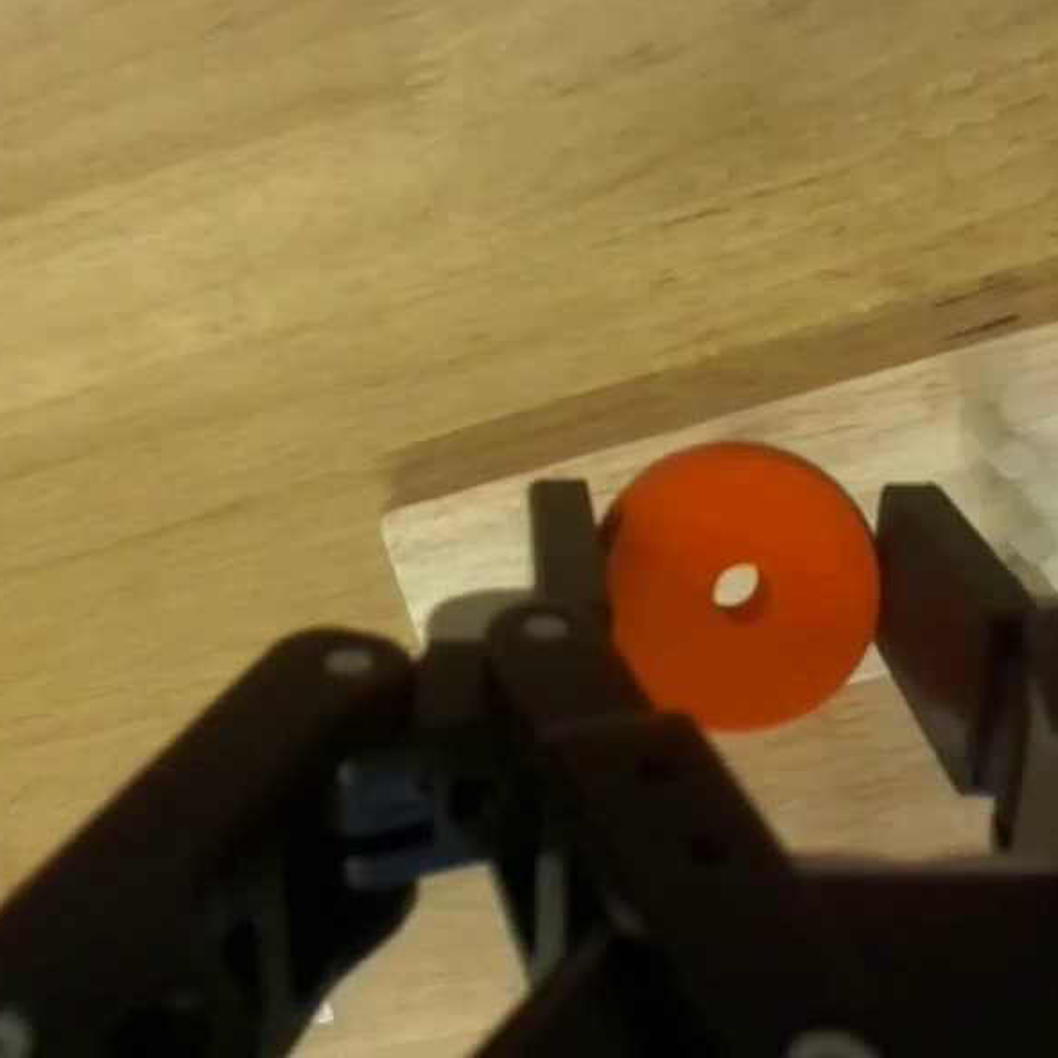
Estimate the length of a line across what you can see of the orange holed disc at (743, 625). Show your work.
Real size ≈ 3.6 cm
Edge pixels: (738, 441), (746, 729)
Apparent size = √((746 - 738)² + (729 - 441)²) = 288 px
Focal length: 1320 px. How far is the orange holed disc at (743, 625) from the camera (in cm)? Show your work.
Distance = focal length · real size / apparent size = 1320 · 3.6 / 288 = 16.5 cm
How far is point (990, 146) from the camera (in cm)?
22.6
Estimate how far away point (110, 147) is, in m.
0.250
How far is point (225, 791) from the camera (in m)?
0.100
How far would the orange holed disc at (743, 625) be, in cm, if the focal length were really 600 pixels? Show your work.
Distance = focal length · real size / apparent size = 600 · 3.6 / 288 = 7.5 cm
